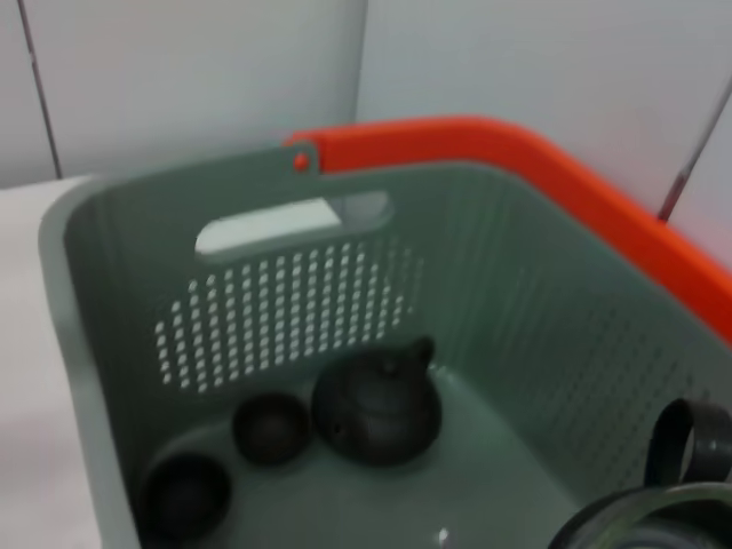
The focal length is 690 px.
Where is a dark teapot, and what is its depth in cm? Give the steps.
Location: (378, 405)
Opposite edges: (314, 424), (437, 394)
Size in the image = √((437 - 314)² + (424 - 394)²) = 127 px
True size ≈ 7.7 cm
Distance = focal length × true size / size in the image = 690 × 7.7 / 127 = 41.8 cm
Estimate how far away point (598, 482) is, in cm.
39.2
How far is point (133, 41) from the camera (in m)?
0.592
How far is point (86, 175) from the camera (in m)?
0.647
